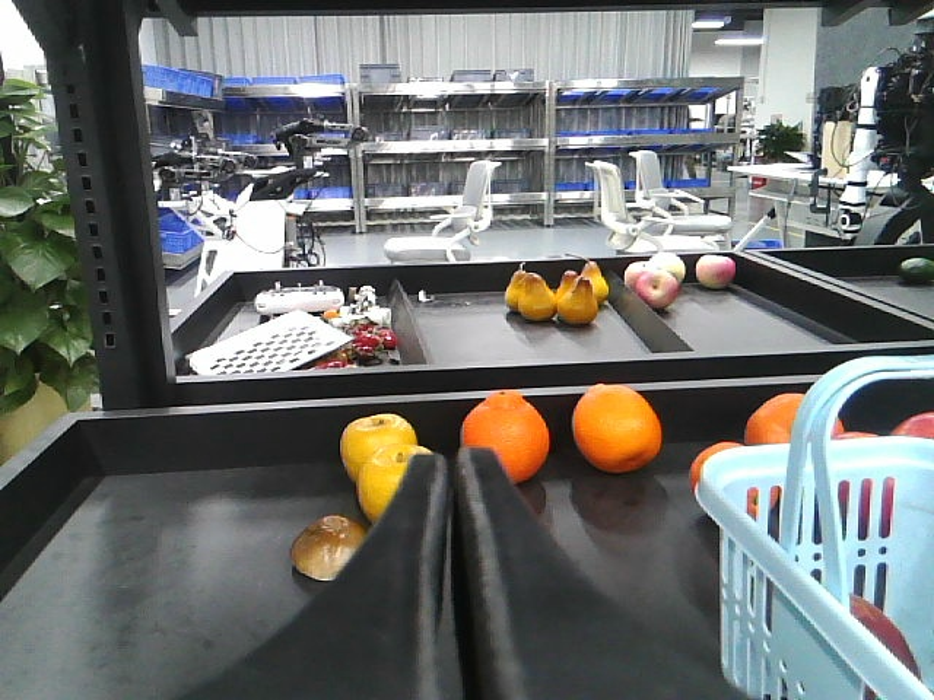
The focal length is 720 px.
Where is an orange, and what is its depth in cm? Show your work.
Location: (504, 423)
Opposite edges: (474, 407), (545, 458)
Size in pixels = √((545 − 474)² + (458 − 407)²) = 87 px
Physical size ≈ 9.0 cm
Distance from the camera = focal length × physical size / size in pixels = 720 × 9.0 / 87 = 74.5 cm
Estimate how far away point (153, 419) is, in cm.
78.0
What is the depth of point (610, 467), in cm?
75.1
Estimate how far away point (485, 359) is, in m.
1.16
